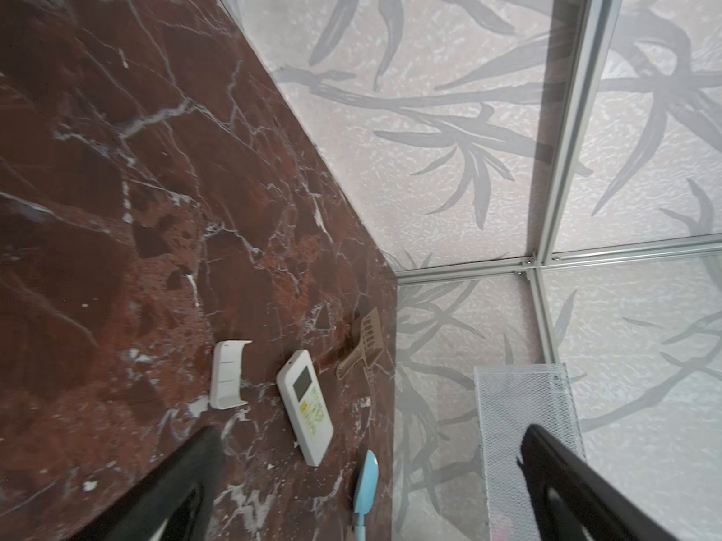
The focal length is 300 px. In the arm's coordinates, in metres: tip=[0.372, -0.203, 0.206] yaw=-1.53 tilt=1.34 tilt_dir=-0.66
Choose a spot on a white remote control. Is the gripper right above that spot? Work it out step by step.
White remote control: at (297, 376)
Spot straight below the gripper: (9, 428)
Gap right in the image ≈ 0.228 m
Gap up in the image ≈ 0.035 m
Image right, in the arm's axes = (cos(yaw), sin(yaw)) = (cos(-1.53), sin(-1.53)) = (0.041, -0.999)
Image up, in the arm's axes = (-sin(yaw), cos(yaw)) = (0.999, 0.041)
Move = gap right * image right + gap up * image up = 0.228 * (0.041, -0.999) + 0.035 * (0.999, 0.041) = (0.044, -0.226) m
Goal = tip + move = (0.372, -0.203) + (0.044, -0.226) = (0.416, -0.429) m
Distance to move = sqrt(0.044^2 + (-0.226)^2) = 0.230 m
Lined up (within 0.02 m)? 0.230 >= 0.02, so no
